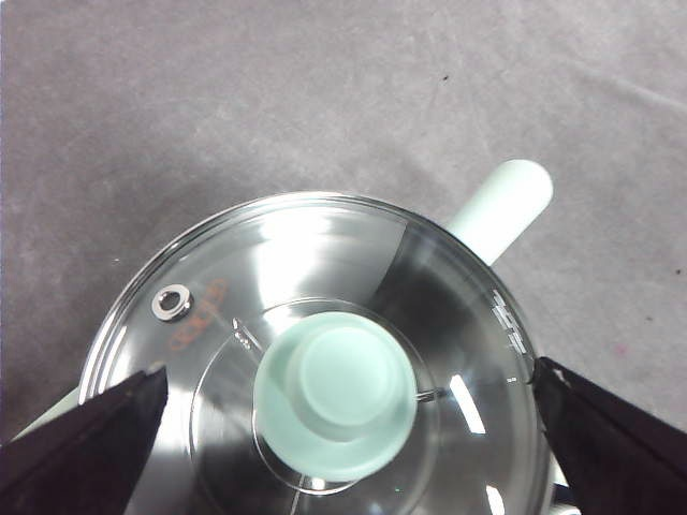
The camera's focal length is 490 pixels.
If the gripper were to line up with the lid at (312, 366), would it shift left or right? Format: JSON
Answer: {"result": "left"}
